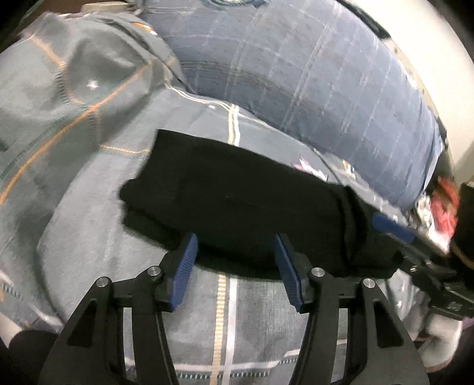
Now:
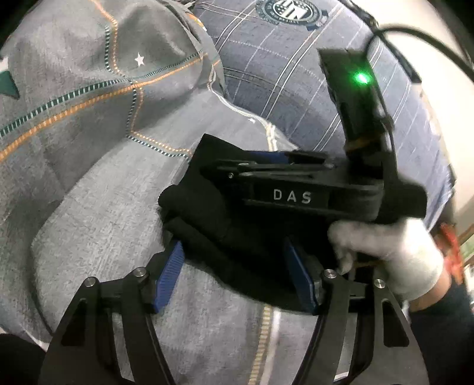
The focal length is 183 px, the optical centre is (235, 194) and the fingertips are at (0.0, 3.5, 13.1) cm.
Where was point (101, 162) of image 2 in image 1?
[77, 177]
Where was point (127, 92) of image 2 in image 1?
[84, 118]
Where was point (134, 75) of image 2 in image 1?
[89, 99]
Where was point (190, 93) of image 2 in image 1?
[148, 96]
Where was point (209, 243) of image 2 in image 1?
[162, 230]
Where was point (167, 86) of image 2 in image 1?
[121, 99]
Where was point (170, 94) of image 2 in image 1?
[124, 105]
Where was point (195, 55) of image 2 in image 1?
[144, 62]
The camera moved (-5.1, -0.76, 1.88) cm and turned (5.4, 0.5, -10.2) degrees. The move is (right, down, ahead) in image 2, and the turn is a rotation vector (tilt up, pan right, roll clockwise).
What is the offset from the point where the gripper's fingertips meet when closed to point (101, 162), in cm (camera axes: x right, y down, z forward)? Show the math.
Match in image 1: (77, 177)
Lens distortion: too large to triangulate
Depth ≈ 12.2 cm
Right of the camera ≈ -11.2 cm
Down from the camera ≈ -2.7 cm
Offset = (right, down, depth) − fingertips = (-11.2, -2.7, 12.2) − (0.0, 3.5, 13.1) = (-11.2, -6.2, -0.9) cm
Between the fingers? no
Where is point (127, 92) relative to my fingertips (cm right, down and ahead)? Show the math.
Match in image 1: (84, 118)
Lens distortion: too large to triangulate
Depth ≈ 12.0 cm
Right of the camera ≈ -9.3 cm
Down from the camera ≈ -8.8 cm
Offset = (right, down, depth) − fingertips = (-9.3, -8.8, 12.0) − (0.0, 3.5, 13.1) = (-9.3, -12.3, -1.1) cm
Between the fingers? no
